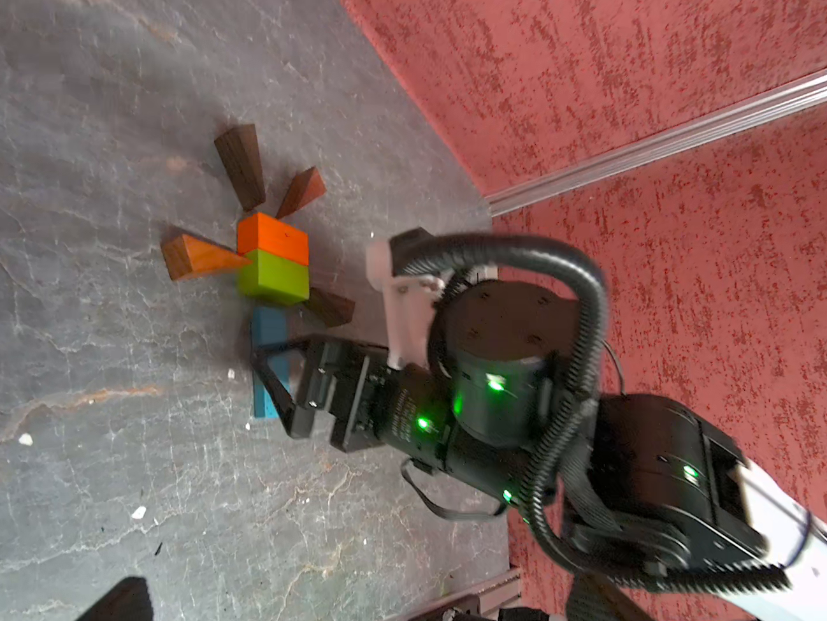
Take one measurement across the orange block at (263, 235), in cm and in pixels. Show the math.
Real size ≈ 6.5 cm
Opposite edges: (237, 231), (308, 244)
Size in pixels = √((308 - 237)² + (244 - 231)²) = 72 px
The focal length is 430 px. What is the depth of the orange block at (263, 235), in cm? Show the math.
Distance = focal length · real size / size in pixels = 430 · 6.5 / 72 = 38.8 cm
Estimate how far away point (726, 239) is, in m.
0.74
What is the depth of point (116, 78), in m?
0.31
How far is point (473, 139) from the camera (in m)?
0.83
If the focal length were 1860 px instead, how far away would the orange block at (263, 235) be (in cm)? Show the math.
Distance = focal length · real size / size in pixels = 1860 · 6.5 / 72 = 167.9 cm
